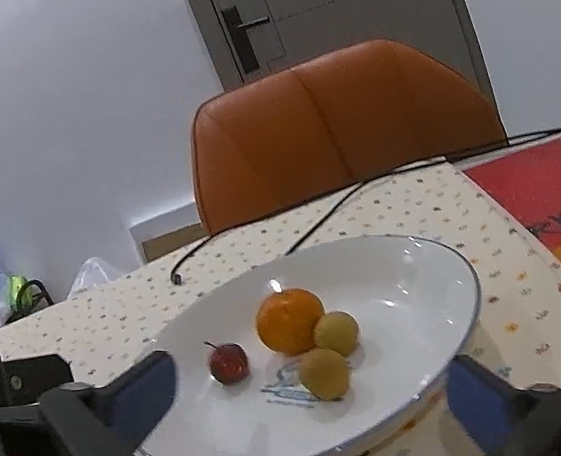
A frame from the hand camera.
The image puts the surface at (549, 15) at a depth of one hundred seven centimetres.
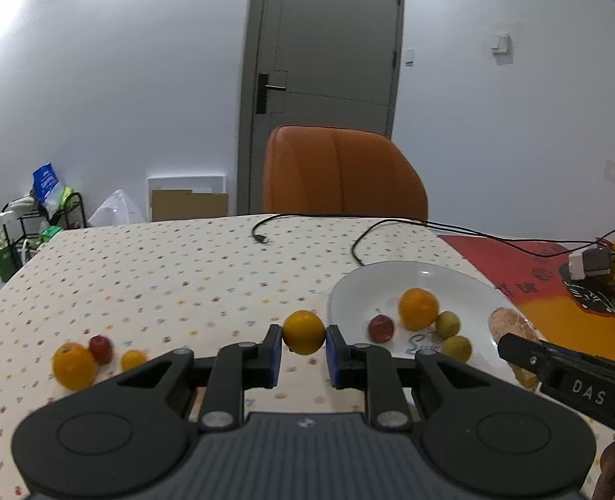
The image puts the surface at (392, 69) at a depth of one hundred forty-nine centimetres.
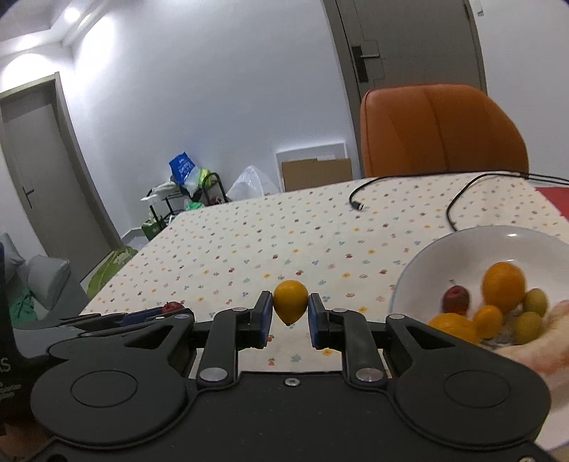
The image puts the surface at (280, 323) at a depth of twenty-three centimetres.
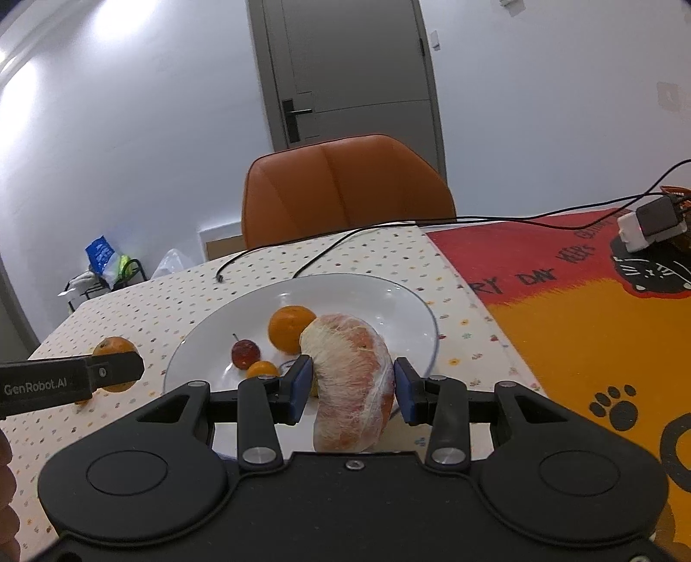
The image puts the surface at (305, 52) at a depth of one hundred thirty-one centimetres.
